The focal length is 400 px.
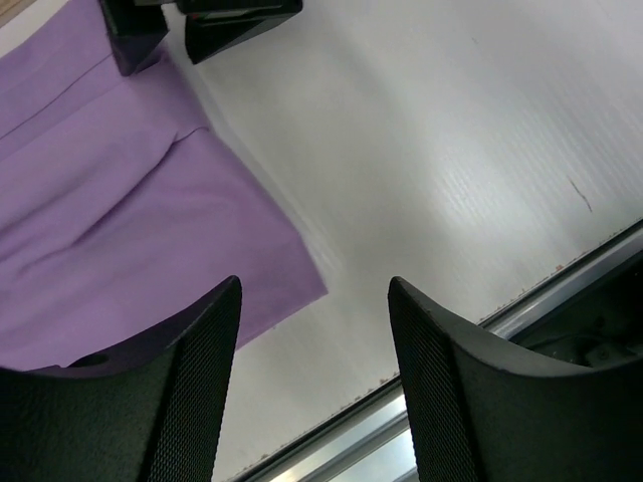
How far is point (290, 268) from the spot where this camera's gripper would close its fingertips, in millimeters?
80

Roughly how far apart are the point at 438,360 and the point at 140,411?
65 mm

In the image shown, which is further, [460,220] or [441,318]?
[460,220]

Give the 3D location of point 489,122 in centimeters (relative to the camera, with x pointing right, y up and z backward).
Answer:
(9.9, 7.1, -23.1)

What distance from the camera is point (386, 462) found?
0.737ft

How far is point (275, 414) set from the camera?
0.232 meters

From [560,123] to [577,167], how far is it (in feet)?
0.091

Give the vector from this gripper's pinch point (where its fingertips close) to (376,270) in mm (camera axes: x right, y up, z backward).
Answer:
(35, 2, -82)

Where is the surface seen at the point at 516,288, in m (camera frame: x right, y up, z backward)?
(0.111, -0.026, -0.224)

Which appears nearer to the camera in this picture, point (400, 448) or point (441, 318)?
point (441, 318)

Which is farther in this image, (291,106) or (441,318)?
(291,106)

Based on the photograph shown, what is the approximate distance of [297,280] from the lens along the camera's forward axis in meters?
0.228

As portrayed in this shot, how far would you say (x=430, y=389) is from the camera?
0.101 meters

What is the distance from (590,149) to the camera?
0.225m

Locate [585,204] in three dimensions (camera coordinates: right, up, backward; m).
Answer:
(0.151, 0.022, -0.224)

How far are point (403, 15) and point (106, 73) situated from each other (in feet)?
0.594

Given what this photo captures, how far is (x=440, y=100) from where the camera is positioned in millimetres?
234

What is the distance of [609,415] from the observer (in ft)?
0.144

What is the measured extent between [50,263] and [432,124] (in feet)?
0.783

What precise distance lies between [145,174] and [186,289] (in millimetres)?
71

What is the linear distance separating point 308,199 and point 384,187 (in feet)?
0.149

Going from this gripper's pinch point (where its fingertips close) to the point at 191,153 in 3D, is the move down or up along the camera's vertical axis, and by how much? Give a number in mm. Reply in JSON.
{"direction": "up", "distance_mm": 70}

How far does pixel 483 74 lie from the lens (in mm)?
233

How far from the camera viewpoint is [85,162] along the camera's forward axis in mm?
225

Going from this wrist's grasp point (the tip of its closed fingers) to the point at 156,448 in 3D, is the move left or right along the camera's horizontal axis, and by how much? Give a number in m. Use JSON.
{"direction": "left", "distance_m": 0.029}
